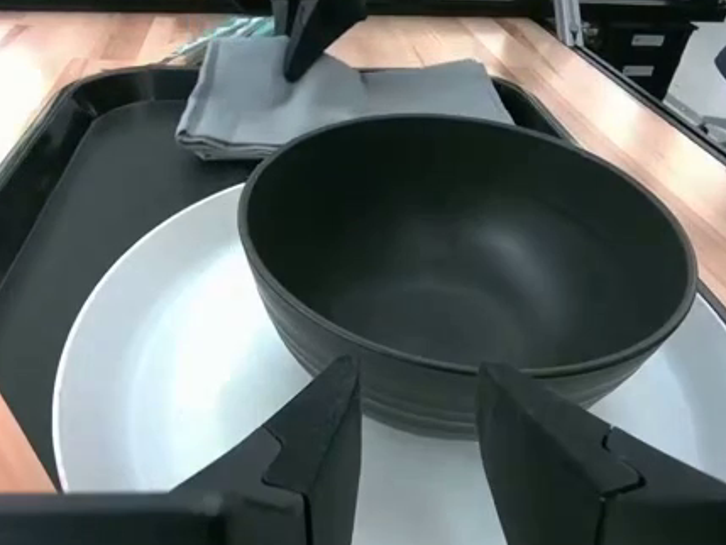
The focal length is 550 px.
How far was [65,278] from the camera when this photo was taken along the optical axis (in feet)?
0.933

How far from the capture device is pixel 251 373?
0.749 feet

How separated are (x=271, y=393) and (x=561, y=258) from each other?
136mm

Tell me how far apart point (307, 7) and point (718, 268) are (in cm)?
31.7

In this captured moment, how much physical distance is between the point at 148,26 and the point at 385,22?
262 millimetres

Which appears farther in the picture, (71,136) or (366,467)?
(71,136)

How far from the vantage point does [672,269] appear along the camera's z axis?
7.26 inches

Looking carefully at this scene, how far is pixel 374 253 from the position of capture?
0.257 meters

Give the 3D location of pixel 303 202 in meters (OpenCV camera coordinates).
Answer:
(-0.025, -0.029, 0.229)

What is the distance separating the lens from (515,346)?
0.227 m

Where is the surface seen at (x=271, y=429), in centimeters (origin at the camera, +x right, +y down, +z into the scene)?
(-1.2, 2.1, 7.3)

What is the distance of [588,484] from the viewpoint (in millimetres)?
61

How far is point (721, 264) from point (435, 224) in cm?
19.2

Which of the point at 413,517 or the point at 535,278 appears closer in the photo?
the point at 413,517

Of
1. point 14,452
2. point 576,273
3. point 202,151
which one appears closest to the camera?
point 14,452

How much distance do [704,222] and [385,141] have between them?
0.243 meters

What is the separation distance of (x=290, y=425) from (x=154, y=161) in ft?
1.115

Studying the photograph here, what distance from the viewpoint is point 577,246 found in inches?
9.16

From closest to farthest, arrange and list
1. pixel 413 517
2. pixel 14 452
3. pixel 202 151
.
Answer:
pixel 14 452 < pixel 413 517 < pixel 202 151

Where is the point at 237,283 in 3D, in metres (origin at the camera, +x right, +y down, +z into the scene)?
(-0.061, 0.005, 0.267)

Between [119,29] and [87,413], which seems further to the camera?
[119,29]

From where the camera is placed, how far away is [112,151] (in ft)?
1.248

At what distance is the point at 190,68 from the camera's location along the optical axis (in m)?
0.441
